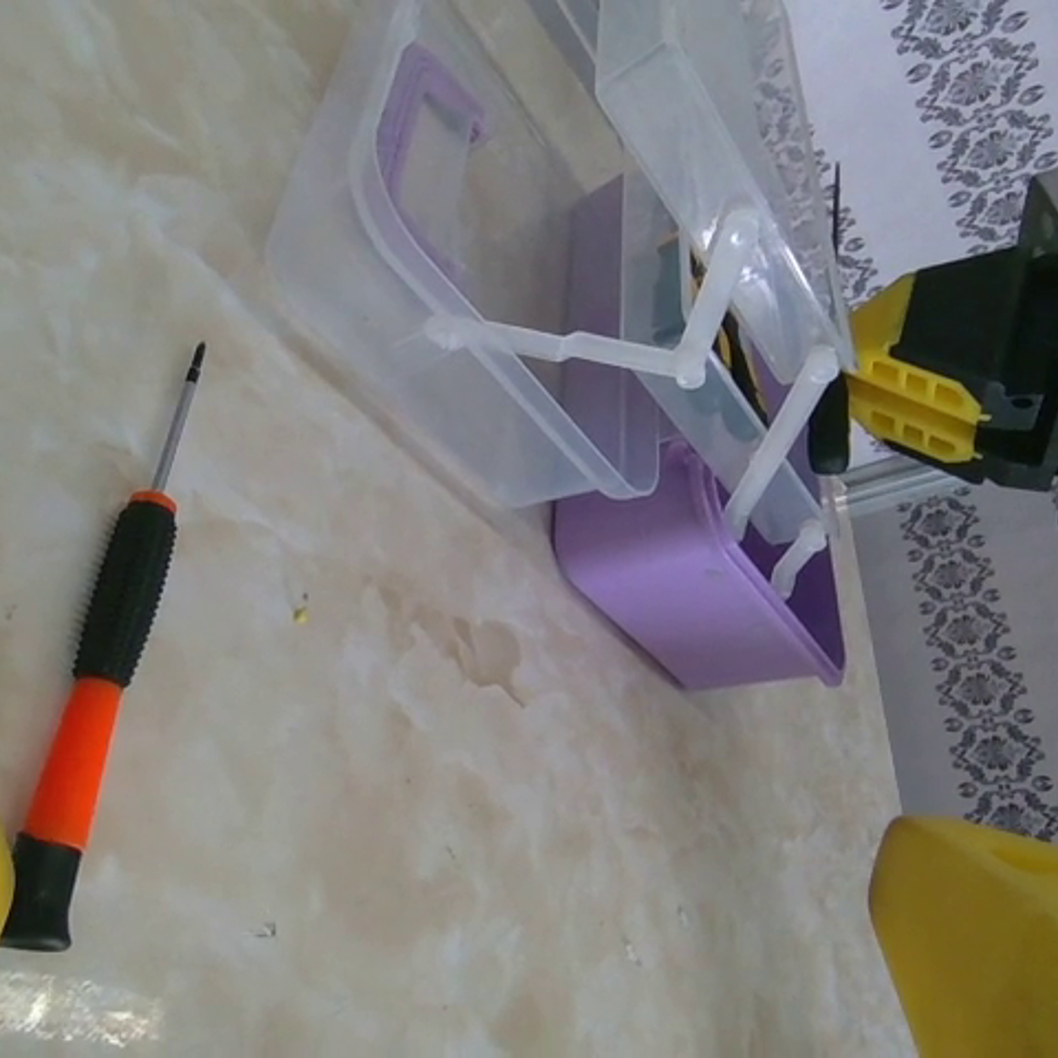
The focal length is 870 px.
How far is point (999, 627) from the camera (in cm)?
79.3
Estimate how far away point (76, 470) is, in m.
0.192
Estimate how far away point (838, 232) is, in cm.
68.4
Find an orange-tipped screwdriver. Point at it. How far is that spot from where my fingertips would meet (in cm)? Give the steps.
Where the fingertips would meet: at (442, 852), depth ≈ 9.4 cm
Orange-tipped screwdriver: at (49, 843), depth ≈ 15.4 cm
Ahead = object depth - fingertip depth = 15.4 - 9.4 = 6.0 cm
Right of the fingertips ≈ -7.0 cm
Down from the fingertips ≈ 2.1 cm
Straight-line distance = √(ahead² + right² + down²) = √(6.0² + (-7.0)² + 2.1²) = 9.5 cm
